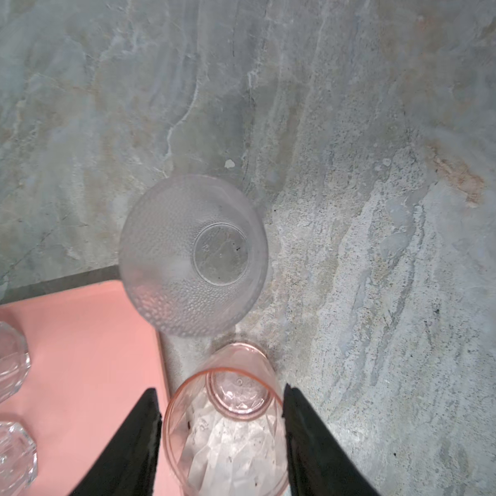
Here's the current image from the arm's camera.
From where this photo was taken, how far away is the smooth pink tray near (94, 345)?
25.2 cm
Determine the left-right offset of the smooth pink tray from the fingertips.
Left 11.1 cm
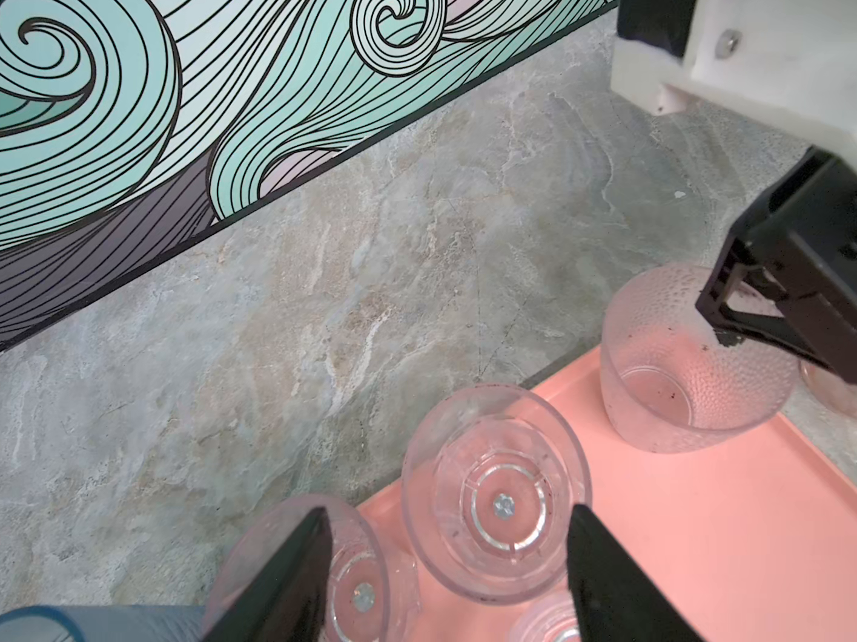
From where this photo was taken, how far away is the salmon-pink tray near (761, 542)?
22.2 cm
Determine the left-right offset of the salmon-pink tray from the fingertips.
Right 17.0 cm
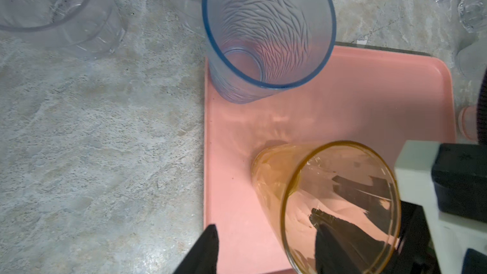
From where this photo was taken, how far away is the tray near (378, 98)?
31.5 cm
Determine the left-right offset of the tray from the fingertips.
Right 16.4 cm
